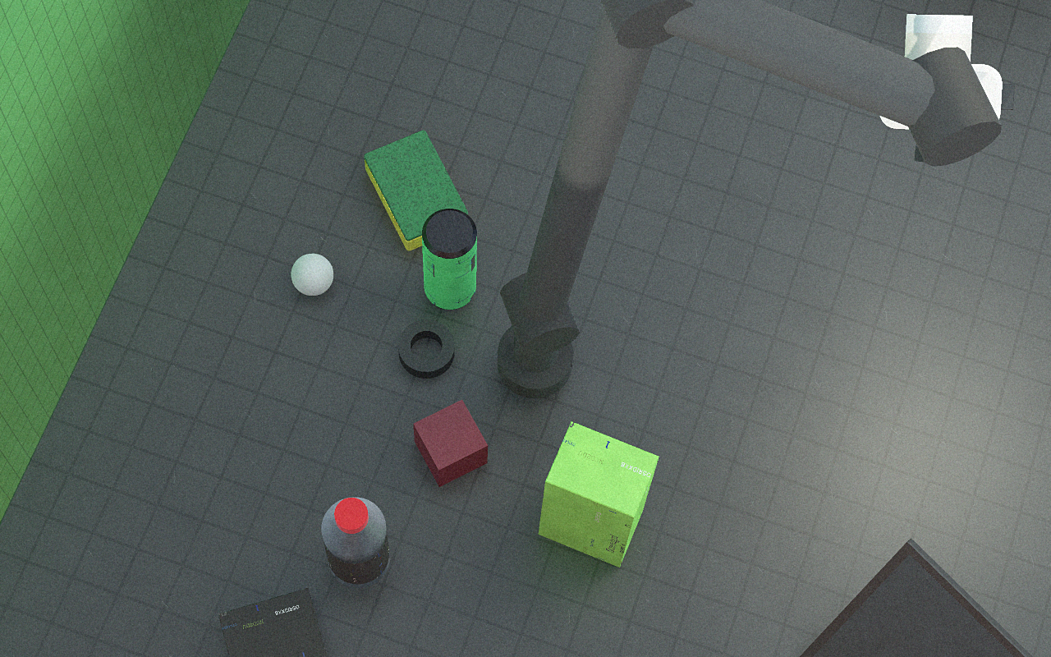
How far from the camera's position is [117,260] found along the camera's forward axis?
2.58 metres

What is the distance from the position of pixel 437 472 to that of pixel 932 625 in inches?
19.10

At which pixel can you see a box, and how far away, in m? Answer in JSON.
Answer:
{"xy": [595, 493], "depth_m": 1.703}

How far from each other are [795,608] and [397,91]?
0.69 metres

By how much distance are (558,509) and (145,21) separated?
96.7 centimetres

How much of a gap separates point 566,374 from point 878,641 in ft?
1.30

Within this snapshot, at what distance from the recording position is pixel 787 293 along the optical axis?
6.457ft

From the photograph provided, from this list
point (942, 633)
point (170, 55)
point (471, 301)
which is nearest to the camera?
point (942, 633)

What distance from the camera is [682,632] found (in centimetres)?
182.9

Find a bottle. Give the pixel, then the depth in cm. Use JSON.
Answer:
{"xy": [355, 542], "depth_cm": 172.8}

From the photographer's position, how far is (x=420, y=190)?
6.449ft

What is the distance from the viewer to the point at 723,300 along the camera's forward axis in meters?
1.96

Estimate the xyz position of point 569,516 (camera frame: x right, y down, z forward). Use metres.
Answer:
(0.041, 0.173, 1.769)

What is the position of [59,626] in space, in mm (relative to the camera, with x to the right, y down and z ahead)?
(-441, 282, 1813)

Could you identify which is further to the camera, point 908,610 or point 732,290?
point 732,290

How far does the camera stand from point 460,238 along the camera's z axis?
1.83 meters

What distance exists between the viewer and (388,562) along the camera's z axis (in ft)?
6.04

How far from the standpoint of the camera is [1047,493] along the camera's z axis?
6.215ft

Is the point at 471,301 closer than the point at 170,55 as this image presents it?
Yes
